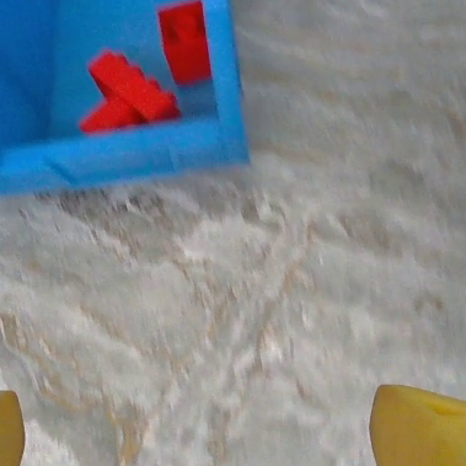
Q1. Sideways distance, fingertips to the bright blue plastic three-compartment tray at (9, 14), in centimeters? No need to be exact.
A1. Relative to the jaws, the side-to-side position of the bright blue plastic three-compartment tray at (9, 14) is 12 centimeters to the left.

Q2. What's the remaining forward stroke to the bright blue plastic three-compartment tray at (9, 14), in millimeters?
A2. Along where the gripper points, the separation between its tips and the bright blue plastic three-compartment tray at (9, 14) is 264 millimeters.

